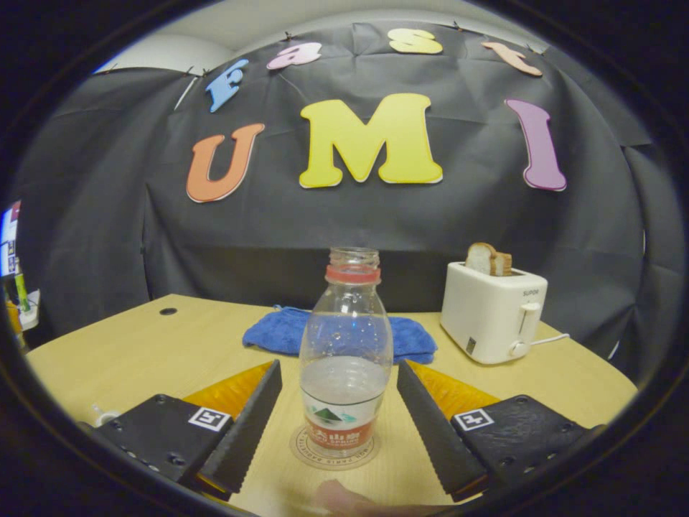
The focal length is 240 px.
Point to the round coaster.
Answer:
(335, 462)

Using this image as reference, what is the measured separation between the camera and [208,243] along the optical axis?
656mm

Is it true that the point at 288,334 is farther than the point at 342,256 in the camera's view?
Yes

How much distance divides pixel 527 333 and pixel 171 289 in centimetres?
115.3

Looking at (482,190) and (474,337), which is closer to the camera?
(474,337)

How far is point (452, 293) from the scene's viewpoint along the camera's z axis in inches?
16.99

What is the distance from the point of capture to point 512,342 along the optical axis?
267mm

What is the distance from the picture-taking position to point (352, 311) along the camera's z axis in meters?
0.12

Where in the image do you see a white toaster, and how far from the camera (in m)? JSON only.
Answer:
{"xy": [494, 312], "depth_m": 0.281}

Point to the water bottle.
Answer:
(347,373)

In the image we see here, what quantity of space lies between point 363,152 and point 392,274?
0.34 m

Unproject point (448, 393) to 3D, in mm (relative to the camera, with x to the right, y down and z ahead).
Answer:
(54, 78, 90)

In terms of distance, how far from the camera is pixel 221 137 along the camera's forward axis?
64.0 cm

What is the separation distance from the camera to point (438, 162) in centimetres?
45.3

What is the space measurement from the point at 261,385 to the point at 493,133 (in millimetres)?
654

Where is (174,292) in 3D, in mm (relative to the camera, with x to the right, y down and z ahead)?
(-713, 158, 760)

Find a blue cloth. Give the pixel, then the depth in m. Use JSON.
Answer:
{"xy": [280, 332], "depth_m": 0.385}

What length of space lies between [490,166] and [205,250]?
2.831 feet

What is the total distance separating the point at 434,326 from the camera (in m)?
0.48

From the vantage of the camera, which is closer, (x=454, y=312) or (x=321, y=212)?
(x=454, y=312)

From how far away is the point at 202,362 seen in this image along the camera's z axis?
0.978ft
